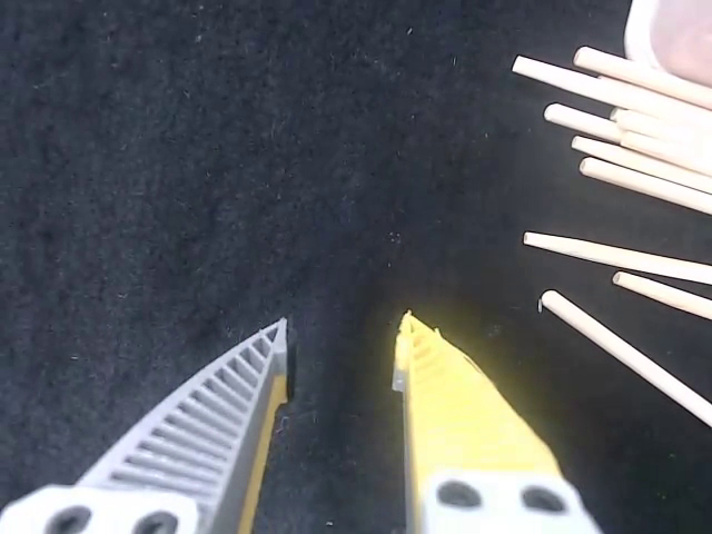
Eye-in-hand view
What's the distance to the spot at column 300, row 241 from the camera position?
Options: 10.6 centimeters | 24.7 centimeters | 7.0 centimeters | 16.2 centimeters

16.2 centimeters

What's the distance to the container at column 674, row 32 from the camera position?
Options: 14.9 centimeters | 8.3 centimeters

14.9 centimeters

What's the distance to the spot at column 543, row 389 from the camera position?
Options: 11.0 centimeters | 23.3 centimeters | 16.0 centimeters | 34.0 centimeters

16.0 centimeters

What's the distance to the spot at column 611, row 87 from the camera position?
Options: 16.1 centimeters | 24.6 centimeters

16.1 centimeters

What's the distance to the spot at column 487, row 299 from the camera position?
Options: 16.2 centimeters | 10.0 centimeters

16.2 centimeters

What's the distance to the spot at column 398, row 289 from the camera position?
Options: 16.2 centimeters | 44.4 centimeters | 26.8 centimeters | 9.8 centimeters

16.2 centimeters

